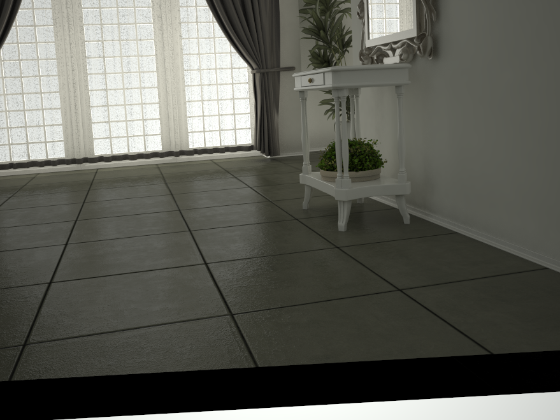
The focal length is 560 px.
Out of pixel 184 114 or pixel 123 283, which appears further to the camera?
pixel 184 114

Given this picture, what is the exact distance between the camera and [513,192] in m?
2.30

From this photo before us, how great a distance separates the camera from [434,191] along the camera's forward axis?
2.90 m

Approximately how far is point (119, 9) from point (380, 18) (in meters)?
3.26

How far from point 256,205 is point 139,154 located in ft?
8.57

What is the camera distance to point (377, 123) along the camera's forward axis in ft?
11.3

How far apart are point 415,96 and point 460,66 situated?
437mm

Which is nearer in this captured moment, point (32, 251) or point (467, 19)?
point (467, 19)

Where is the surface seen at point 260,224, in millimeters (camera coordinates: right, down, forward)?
(-103, 74, 3040)

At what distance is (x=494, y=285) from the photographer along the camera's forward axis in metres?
1.97

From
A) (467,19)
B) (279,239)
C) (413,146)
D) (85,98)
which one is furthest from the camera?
(85,98)

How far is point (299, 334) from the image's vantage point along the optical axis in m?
1.66

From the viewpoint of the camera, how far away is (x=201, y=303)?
1934 millimetres

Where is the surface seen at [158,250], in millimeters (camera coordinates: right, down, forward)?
(-558, 187, 2613)

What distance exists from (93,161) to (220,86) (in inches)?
58.6

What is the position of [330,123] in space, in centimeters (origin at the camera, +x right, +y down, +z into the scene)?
(59, -102, 656)

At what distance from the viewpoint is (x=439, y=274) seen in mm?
2113

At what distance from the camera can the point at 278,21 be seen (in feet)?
18.6

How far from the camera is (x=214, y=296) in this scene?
1.99 meters

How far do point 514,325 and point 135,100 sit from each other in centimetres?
473

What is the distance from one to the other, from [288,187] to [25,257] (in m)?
2.03

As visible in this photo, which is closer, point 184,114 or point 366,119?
point 366,119

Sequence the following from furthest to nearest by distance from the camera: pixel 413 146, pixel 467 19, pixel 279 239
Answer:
pixel 413 146, pixel 279 239, pixel 467 19
